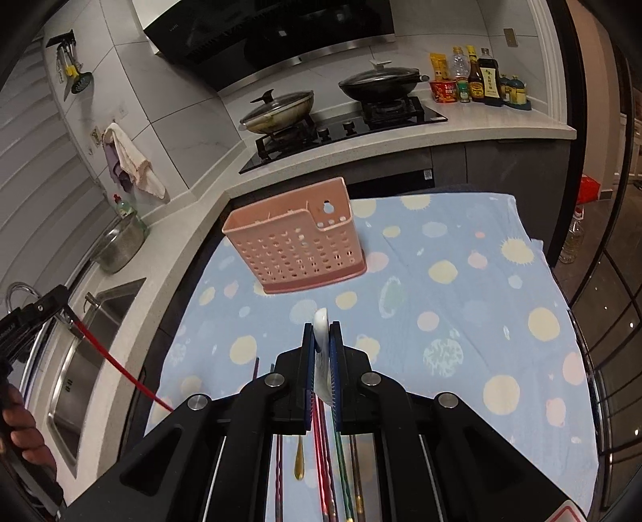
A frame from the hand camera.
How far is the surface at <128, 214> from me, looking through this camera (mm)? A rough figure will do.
About 796 mm.
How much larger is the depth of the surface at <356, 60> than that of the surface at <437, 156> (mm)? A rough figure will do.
About 206 mm.
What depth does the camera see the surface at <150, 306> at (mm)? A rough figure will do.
About 438 mm.
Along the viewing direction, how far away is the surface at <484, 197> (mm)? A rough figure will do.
About 415 mm.
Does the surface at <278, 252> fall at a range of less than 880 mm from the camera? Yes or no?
Yes.
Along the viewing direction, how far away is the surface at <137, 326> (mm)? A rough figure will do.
About 407 mm.
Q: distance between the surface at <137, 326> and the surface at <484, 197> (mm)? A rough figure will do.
About 769 mm.
